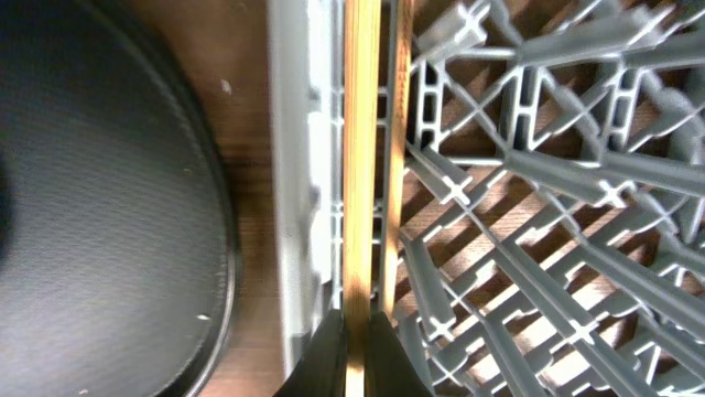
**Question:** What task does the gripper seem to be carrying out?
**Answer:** It seems to be putting a thin stick into a rack or taking it out.

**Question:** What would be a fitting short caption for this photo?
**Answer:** Gripper over a slotted rack

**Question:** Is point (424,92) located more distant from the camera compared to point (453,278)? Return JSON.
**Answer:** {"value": false}

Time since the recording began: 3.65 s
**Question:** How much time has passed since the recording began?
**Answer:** 3.65 seconds have passed since the recording began.

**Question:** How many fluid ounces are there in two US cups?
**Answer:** 16 fluid ounces

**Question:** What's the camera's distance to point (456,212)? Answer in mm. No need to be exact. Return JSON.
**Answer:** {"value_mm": 197}

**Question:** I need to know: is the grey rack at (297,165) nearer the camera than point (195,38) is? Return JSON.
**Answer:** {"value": true}

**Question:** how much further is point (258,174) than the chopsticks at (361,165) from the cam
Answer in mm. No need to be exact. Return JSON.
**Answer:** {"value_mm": 134}

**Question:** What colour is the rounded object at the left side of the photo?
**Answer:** The rounded object is black or very dark grey.

